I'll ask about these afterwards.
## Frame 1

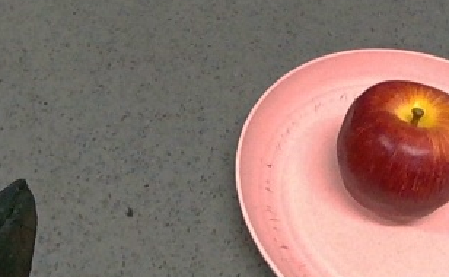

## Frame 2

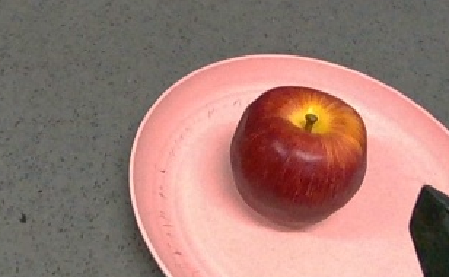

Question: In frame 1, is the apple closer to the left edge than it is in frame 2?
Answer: no

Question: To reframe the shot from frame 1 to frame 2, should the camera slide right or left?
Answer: right

